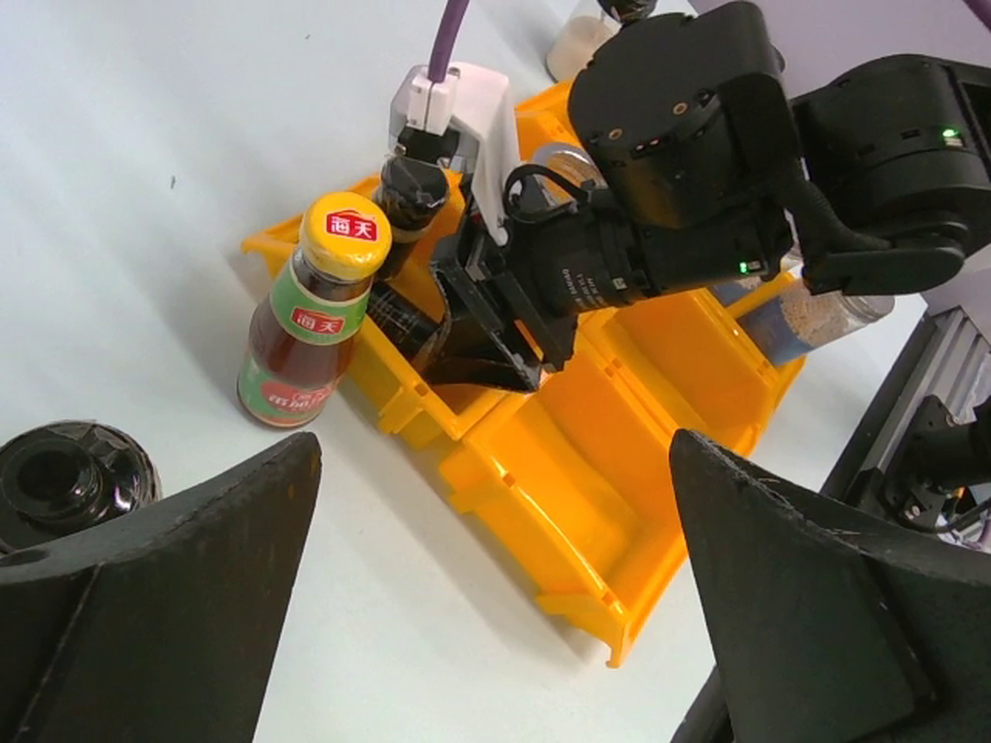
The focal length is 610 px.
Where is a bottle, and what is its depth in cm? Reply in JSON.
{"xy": [307, 321], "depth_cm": 26.0}
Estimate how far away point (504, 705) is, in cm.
37.3
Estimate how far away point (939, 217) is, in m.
0.219
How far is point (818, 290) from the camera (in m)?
0.247
